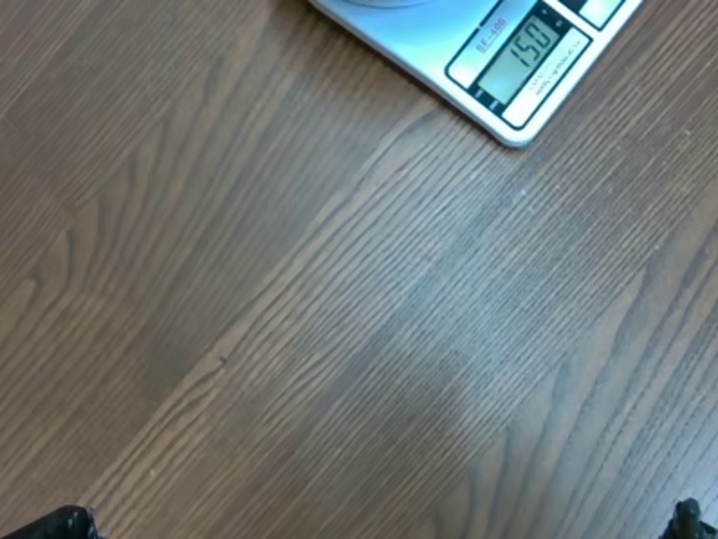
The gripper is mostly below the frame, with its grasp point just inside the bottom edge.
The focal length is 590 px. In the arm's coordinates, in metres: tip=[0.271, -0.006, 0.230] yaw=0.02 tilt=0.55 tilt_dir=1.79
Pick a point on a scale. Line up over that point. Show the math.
Scale: at (506, 53)
Spot straight below the gripper: (428, 421)
Gap right in the picture: about 0.043 m
Gap up in the picture: about 0.207 m
Picture right, in the arm's axes = (cos(yaw), sin(yaw)) = (cos(0.02), sin(0.02)) = (1.000, 0.020)
Picture up, in the arm's axes = (-sin(yaw), cos(yaw)) = (-0.020, 1.000)
Move = gap right * picture right + gap up * picture up = 0.043 * (1.000, 0.020) + 0.207 * (-0.020, 1.000) = (0.039, 0.208) m
New position = tip + move = (0.271, -0.006) + (0.039, 0.208) = (0.310, 0.202) m
Distance to move = sqrt(0.039^2 + 0.208^2) = 0.212 m
Lined up already (within 0.02 m)? 0.212 >= 0.02, so no
